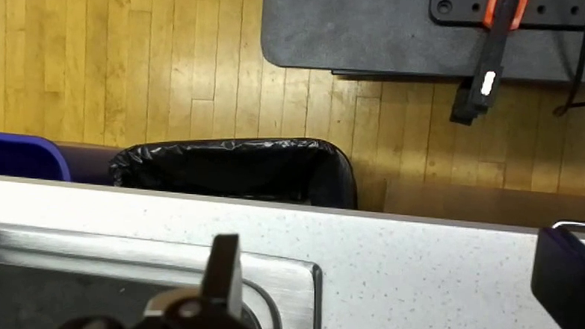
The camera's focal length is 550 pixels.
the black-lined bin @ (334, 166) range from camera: 83.1 cm
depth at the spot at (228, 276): 12.9 cm
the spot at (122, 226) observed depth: 48.0 cm
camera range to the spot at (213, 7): 127.1 cm
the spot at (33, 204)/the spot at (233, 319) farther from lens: The spot at (33, 204)
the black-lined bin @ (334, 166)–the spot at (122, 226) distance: 41.3 cm
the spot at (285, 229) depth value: 45.5 cm
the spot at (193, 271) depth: 46.0 cm
